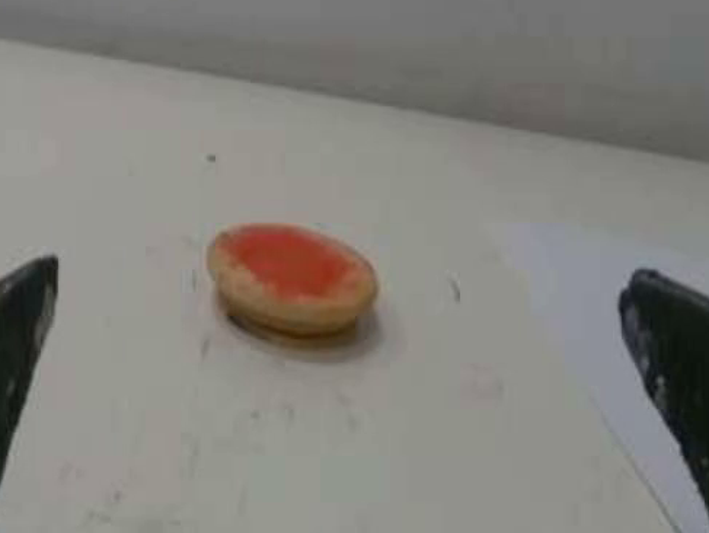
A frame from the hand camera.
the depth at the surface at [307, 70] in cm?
62.2 cm.
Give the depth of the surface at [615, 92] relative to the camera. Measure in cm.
63.0 cm.
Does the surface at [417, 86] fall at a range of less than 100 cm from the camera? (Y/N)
Y.
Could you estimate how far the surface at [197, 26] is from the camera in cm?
61.0 cm.
